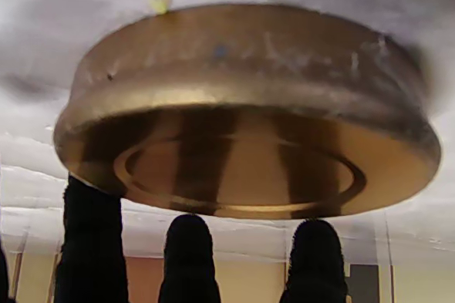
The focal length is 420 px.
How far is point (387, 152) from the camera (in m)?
0.08
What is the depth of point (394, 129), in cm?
7.1
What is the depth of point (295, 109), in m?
0.07
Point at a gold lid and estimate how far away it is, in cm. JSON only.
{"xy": [248, 113], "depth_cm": 6.8}
